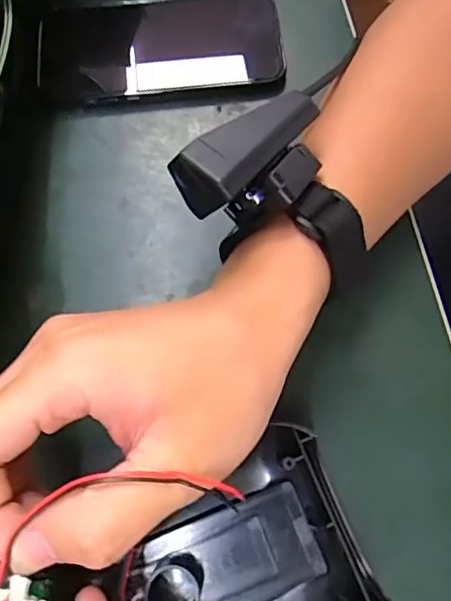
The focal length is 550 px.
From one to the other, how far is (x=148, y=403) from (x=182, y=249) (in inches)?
5.50

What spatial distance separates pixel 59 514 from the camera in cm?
18.0

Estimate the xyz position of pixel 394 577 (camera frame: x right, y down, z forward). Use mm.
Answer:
(76, 122, 277)

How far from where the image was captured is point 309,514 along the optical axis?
0.27m

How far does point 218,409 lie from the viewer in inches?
7.92

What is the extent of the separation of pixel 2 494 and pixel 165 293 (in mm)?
144

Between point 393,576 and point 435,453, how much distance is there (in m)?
0.06

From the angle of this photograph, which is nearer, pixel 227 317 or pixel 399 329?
pixel 227 317

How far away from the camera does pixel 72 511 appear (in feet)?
0.59

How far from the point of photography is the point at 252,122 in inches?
9.26

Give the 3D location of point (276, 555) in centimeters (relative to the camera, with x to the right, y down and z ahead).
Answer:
(2.2, 11.1, 26.7)

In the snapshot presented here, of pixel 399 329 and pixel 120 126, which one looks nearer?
pixel 399 329

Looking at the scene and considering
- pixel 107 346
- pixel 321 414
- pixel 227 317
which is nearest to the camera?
pixel 107 346

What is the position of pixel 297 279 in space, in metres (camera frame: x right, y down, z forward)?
(0.029, -0.010, 0.232)

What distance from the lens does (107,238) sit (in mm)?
320

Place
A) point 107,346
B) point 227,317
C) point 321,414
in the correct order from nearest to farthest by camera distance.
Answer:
point 107,346, point 227,317, point 321,414

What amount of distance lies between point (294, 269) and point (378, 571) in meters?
0.15

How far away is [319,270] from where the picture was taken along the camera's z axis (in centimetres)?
23.6

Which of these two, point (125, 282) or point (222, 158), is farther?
point (125, 282)

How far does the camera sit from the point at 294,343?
225 mm

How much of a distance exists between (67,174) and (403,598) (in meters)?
0.28

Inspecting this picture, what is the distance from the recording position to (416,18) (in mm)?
288

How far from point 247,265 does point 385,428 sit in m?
0.12
